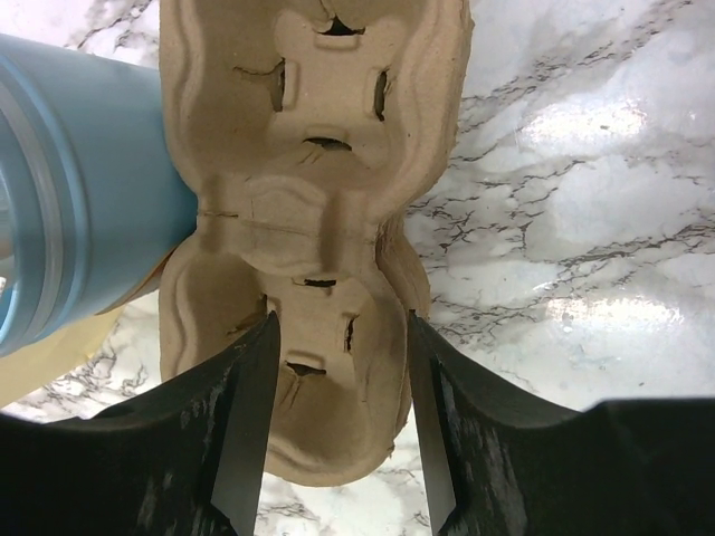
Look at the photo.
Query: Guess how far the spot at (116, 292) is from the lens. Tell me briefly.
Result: Estimated at 157 mm.
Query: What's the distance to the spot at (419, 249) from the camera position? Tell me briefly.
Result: 244 mm, roughly.
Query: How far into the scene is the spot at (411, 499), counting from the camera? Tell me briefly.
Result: I'd estimate 290 mm.
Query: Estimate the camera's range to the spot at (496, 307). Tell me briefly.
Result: 242 mm, roughly.
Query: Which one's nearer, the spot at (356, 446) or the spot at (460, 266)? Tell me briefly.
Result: The spot at (356, 446).
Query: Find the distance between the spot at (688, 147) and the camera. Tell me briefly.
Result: 200 mm.
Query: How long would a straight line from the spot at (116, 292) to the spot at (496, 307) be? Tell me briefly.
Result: I get 184 mm.
